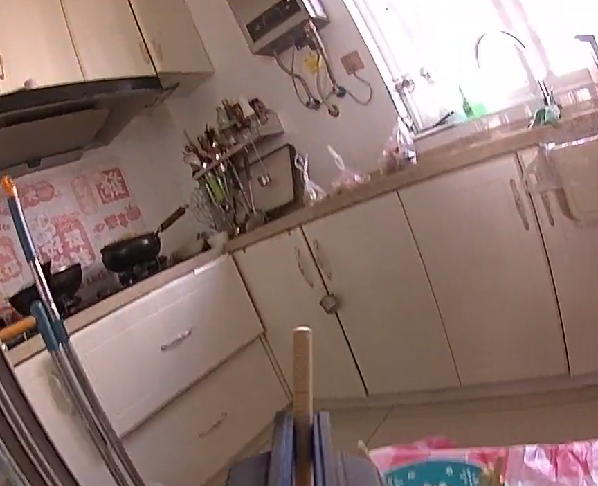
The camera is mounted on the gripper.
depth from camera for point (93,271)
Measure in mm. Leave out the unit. 1755
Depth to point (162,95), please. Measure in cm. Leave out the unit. 179.7
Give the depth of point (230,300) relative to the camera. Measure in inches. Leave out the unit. 61.4
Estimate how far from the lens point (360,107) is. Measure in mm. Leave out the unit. 1753
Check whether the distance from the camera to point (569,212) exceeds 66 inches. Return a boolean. False
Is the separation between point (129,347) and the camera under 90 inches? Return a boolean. True
